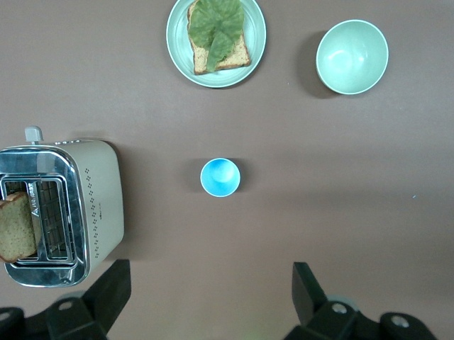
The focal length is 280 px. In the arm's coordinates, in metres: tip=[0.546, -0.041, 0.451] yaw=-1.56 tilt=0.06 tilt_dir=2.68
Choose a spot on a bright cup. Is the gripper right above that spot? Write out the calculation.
Bright cup: at (220, 175)
Spot straight below the gripper: (230, 173)
Error right in the picture ≈ -0.022 m
Error up in the picture ≈ -0.005 m
Picture right, in the arm's axes = (cos(yaw), sin(yaw)) = (cos(-1.56), sin(-1.56)) = (0.011, -1.000)
Picture up, in the arm's axes = (-sin(yaw), cos(yaw)) = (1.000, 0.011)
Move = error right × picture right + error up × picture up = -0.022 × (0.011, -1.000) + (-0.005) × (1.000, 0.011) = (-0.005, 0.022) m
Goal = tip + move = (0.546, -0.041) + (-0.005, 0.022) = (0.541, -0.019) m
Distance to move = √((-0.005)² + 0.022²) = 0.023 m
Lined up (within 0.02 m)? 0.023 ≥ 0.02, so no
